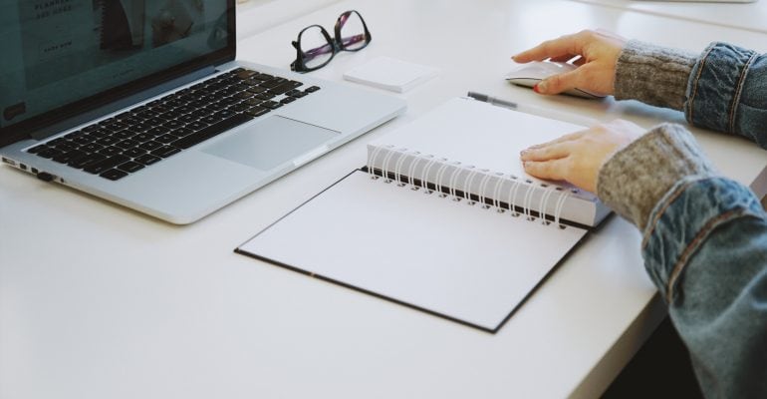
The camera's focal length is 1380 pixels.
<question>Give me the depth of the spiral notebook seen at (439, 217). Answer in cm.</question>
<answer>106.7 cm, roughly.</answer>
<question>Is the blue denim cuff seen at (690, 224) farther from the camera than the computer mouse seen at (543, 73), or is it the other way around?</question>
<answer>The computer mouse is deeper.</answer>
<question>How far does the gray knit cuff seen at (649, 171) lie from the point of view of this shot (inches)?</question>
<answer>I'd estimate 39.4 in.</answer>
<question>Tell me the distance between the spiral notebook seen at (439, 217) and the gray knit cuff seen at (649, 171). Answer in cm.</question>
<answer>Roughly 16.8 cm in a straight line.</answer>
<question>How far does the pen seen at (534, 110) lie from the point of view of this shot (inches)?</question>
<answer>Roughly 48.3 in.</answer>
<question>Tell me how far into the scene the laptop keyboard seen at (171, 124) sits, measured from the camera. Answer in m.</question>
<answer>Approximately 1.185 m.</answer>
